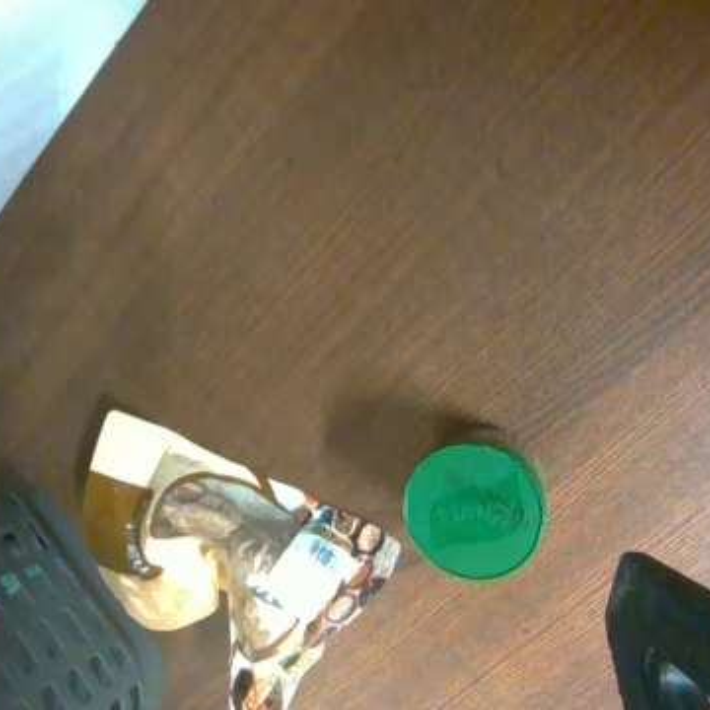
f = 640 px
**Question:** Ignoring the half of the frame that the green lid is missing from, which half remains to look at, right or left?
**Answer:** right

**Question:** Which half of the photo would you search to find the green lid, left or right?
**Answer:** right

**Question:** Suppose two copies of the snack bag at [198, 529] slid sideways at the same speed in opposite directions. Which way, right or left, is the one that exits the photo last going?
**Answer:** right

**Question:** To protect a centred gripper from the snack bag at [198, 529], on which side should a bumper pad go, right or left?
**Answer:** left

